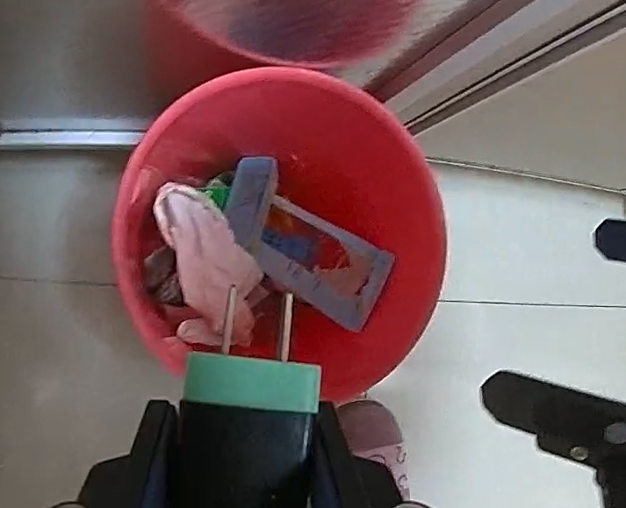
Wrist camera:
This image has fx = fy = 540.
What distance is the surface at 427,207 from the camera at?
Measured from the camera, the surface at 427,207 is 356mm away.
Looking at this photo, what's the depth of the surface at 176,493?
The surface at 176,493 has a depth from the camera of 101mm.
What is the depth value of the surface at 43,375?
The distance from the camera to the surface at 43,375 is 436mm.
